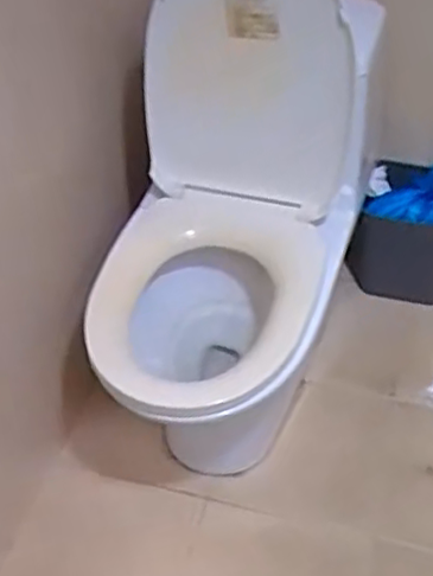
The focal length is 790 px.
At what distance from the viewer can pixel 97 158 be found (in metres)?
1.269

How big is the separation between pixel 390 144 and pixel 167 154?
1.657ft

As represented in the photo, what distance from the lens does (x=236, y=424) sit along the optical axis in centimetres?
145.5

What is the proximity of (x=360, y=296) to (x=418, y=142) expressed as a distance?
34.6 cm

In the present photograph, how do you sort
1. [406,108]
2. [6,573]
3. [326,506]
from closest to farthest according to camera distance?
1. [6,573]
2. [326,506]
3. [406,108]

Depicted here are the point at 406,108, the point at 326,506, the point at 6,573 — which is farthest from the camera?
the point at 406,108

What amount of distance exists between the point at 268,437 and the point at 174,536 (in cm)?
25.1

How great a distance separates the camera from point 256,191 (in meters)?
1.437

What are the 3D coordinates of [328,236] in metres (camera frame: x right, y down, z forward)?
(0.196, -0.090, 1.378)

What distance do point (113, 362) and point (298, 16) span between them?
1.949 feet

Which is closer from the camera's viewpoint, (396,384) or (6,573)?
(6,573)

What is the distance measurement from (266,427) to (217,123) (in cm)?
57.1

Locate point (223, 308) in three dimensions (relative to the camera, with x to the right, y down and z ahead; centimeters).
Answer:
(1.3, 3.9, 146.4)

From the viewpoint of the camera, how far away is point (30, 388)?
1546 mm

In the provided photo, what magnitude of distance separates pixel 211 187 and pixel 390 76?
1.381 feet

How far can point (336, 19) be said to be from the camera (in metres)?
1.166

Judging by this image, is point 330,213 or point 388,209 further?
point 388,209

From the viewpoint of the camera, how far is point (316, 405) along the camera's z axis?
155.7 cm

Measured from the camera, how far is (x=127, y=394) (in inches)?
44.02

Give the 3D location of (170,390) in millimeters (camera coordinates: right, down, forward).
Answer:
(-66, 146, 1119)

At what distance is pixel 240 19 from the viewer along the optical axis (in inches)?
47.23

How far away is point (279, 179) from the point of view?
1409 millimetres

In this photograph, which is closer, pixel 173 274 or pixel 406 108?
pixel 173 274
